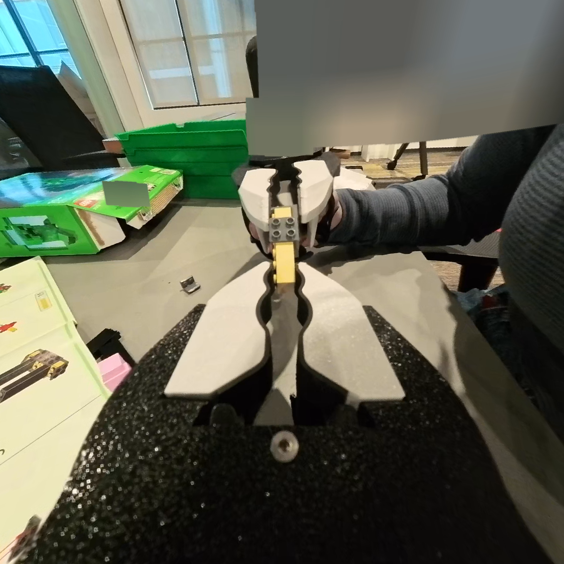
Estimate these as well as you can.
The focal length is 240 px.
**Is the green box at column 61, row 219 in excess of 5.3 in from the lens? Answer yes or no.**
yes

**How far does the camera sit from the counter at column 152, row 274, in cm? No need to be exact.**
31 cm

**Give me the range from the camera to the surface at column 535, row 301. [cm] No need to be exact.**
16 cm

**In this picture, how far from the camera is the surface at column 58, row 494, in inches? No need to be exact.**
5 in

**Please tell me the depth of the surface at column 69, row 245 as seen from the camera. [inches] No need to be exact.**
14 in

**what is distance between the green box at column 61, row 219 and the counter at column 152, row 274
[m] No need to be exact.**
0.15 m

